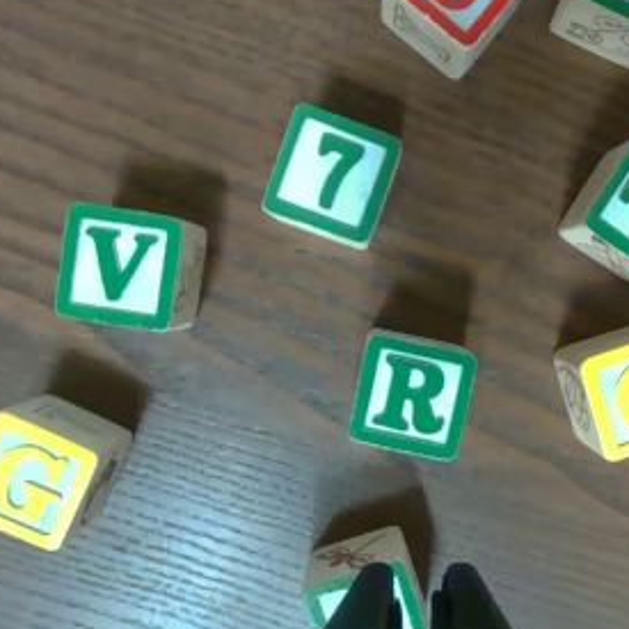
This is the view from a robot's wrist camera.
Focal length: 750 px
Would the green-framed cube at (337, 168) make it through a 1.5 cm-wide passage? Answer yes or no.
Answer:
no
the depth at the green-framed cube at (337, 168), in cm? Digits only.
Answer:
19.4
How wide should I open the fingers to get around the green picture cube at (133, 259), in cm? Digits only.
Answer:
3.5
